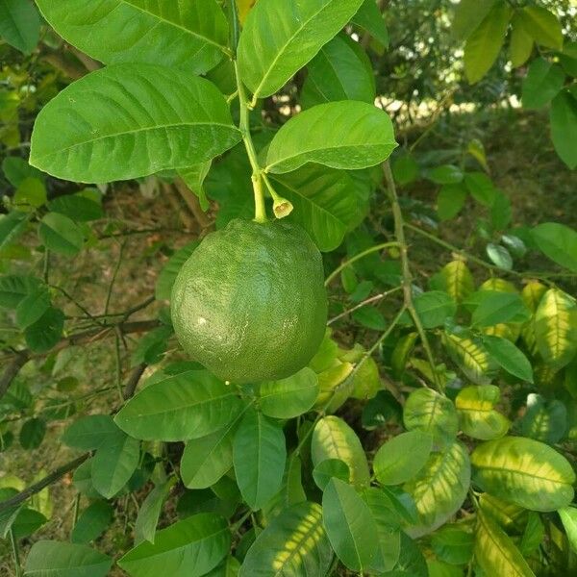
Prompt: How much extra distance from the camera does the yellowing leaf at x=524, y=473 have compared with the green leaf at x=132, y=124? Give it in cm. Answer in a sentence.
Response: With the green leaf at x=132, y=124 set to zero depth, the yellowing leaf at x=524, y=473 sits at 16.3 cm.

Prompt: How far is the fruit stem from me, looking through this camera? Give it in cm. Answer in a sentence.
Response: The distance between the lens and the fruit stem is 43.8 cm.

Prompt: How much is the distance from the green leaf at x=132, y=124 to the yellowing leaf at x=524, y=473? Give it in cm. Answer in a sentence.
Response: From the green leaf at x=132, y=124 to the yellowing leaf at x=524, y=473 it is 34.2 cm.

